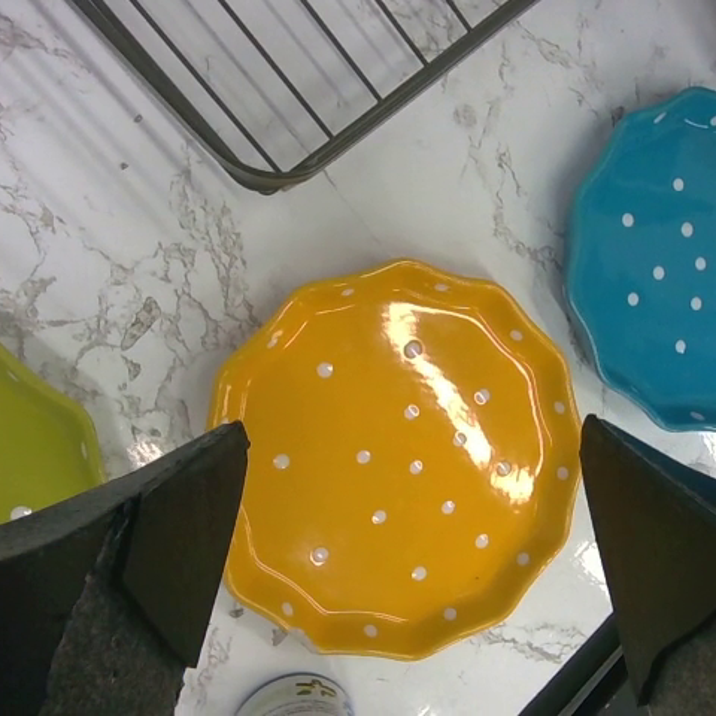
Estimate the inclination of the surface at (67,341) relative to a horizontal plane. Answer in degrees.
0
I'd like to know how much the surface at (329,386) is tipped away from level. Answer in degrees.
2
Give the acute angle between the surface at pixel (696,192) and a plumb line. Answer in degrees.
88
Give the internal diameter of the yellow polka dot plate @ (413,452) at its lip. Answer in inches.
7.2
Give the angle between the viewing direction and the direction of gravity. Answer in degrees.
12
